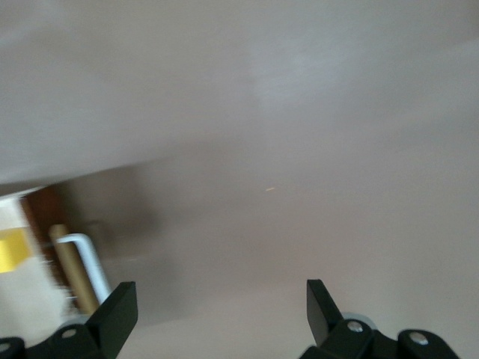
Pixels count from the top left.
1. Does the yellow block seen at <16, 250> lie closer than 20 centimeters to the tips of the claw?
No
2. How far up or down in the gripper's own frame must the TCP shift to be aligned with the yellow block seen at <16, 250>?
Down 7.7 centimeters
